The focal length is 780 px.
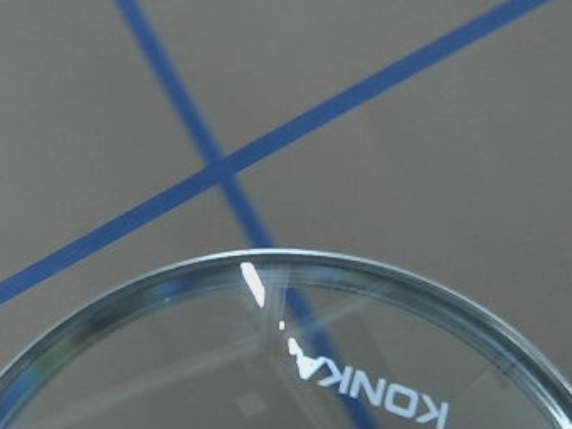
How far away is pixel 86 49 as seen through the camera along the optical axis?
15.93 inches

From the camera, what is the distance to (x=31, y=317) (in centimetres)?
39.2

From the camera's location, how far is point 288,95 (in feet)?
1.300

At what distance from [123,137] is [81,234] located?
0.179 ft

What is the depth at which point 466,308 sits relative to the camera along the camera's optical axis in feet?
0.734

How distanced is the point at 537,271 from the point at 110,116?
22.6 cm

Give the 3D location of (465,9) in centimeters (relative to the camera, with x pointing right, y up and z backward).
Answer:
(8.8, 10.2, -39.5)

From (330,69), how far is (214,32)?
6.3 centimetres

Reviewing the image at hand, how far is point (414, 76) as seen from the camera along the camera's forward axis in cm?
39.3

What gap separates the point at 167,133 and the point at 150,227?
4.9 cm

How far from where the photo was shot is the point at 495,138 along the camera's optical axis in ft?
1.274

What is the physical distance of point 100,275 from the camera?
39.2 centimetres

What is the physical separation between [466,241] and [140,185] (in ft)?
0.540

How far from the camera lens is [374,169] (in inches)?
15.36

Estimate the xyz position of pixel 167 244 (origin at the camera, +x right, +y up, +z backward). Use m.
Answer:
(-0.060, -0.015, -0.392)

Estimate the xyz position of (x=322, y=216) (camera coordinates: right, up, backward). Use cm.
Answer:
(1.8, -0.1, -38.9)

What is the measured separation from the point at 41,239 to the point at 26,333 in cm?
4.9

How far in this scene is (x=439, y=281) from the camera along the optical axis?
0.383m
